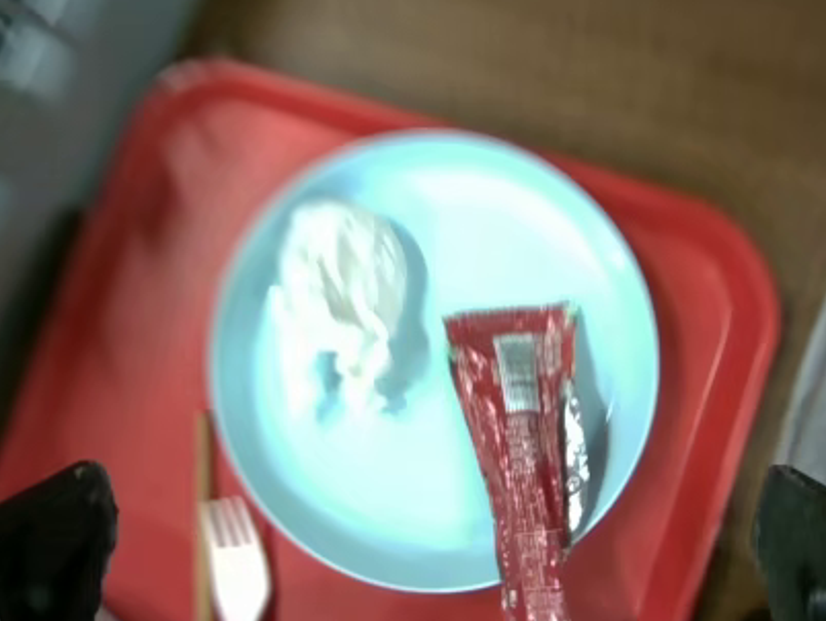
- In this wrist-camera shot, is the plate near (364, 482) to the right or the left of the fork near (237, 558)?
- Right.
- robot gripper, reach the fork near (237, 558): which vertical image direction?
- Down.
- Would the fingertips stop short of being level with the plate near (364, 482) if the gripper moved 7.1cm the way it points? Reply YES or NO.
- YES.
